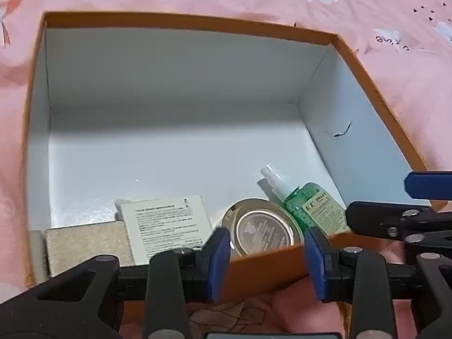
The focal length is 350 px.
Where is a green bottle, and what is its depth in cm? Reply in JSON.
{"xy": [310, 204], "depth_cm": 31.6}
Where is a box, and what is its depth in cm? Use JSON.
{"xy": [147, 106], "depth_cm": 34.5}
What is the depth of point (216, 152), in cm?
34.8
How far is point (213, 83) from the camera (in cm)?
35.8
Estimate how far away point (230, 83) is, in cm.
36.5
